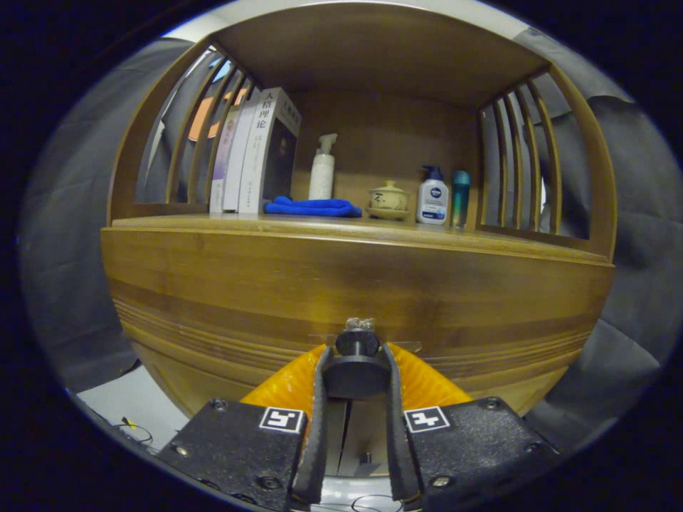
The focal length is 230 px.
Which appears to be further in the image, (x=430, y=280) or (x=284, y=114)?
(x=284, y=114)

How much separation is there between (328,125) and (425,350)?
0.522m

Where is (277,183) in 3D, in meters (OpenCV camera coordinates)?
(-0.117, -0.150, 0.386)

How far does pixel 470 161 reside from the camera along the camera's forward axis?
1.398 ft

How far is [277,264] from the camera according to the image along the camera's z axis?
0.127 meters

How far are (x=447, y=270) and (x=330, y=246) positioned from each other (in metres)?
0.068

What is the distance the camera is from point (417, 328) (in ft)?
0.420

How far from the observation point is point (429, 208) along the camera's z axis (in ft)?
1.373

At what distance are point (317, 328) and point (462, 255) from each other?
0.324 feet

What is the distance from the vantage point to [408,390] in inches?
3.20

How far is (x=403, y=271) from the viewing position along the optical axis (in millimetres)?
123

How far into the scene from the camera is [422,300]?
0.125m

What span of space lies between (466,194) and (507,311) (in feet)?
1.286

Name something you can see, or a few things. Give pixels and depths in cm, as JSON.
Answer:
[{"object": "slim teal bottle", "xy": [461, 192], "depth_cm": 42.3}, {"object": "small lidded ceramic cup", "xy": [388, 199], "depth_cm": 39.0}, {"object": "wooden worktop", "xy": [197, 223], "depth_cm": 13.3}, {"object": "white pump bottle", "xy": [322, 171], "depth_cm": 41.0}, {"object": "folded blue cloth", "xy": [314, 207], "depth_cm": 33.4}]

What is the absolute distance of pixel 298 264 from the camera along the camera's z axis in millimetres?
126

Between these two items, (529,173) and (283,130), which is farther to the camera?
(283,130)

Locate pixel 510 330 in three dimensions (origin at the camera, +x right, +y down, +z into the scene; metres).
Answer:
(0.121, 0.062, 0.124)

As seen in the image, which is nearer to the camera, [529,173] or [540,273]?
[540,273]
